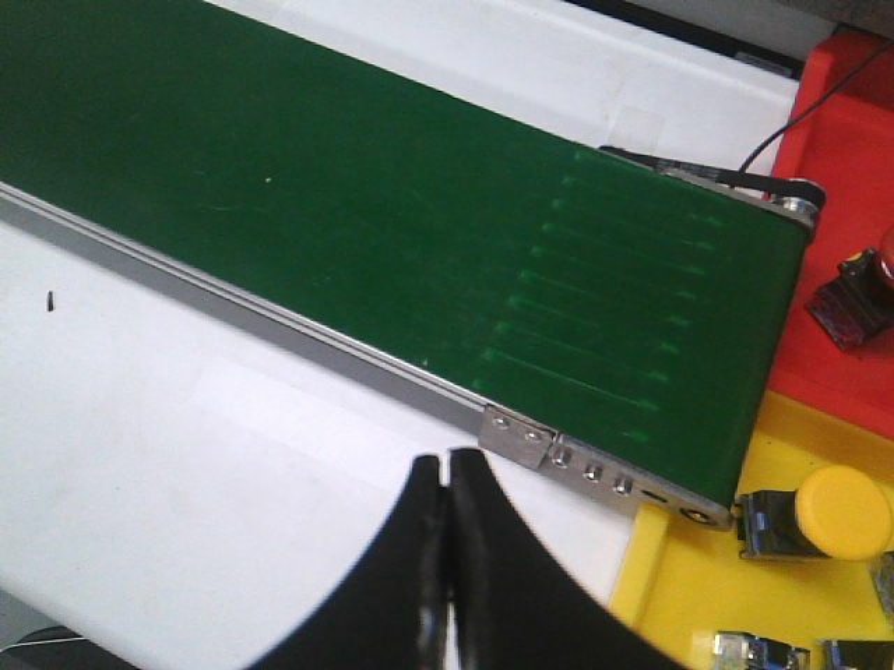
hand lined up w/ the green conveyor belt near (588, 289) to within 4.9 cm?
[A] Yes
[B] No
B
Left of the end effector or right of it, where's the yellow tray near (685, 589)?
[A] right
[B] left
A
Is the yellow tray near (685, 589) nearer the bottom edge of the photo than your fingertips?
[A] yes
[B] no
A
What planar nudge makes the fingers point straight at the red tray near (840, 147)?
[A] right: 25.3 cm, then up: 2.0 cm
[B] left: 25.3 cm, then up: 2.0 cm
A
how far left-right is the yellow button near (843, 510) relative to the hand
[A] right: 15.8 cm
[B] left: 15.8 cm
A
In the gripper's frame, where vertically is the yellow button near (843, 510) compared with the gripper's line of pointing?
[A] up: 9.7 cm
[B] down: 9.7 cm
B
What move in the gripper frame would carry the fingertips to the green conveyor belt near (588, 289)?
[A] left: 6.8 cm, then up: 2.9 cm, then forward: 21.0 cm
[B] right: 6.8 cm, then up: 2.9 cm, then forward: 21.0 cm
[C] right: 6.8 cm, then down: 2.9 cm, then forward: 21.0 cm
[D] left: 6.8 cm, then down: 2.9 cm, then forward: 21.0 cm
C
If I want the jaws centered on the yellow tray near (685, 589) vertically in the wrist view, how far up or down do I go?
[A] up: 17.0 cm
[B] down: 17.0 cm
B
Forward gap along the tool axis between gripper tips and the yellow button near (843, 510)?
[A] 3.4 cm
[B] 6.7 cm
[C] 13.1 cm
C
